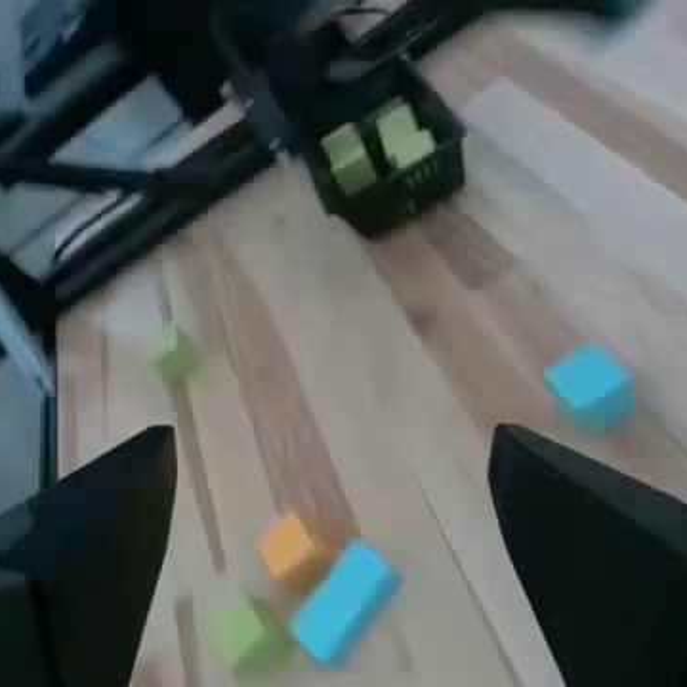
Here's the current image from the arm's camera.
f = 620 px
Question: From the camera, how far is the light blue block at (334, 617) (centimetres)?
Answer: 32.1 cm

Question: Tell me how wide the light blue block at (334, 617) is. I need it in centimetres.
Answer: 3.2 cm

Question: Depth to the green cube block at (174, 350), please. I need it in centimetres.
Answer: 49.8 cm

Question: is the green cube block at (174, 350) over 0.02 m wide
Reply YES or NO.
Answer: YES

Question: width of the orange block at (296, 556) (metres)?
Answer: 0.038 m

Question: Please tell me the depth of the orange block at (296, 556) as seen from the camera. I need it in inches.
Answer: 13.2 in

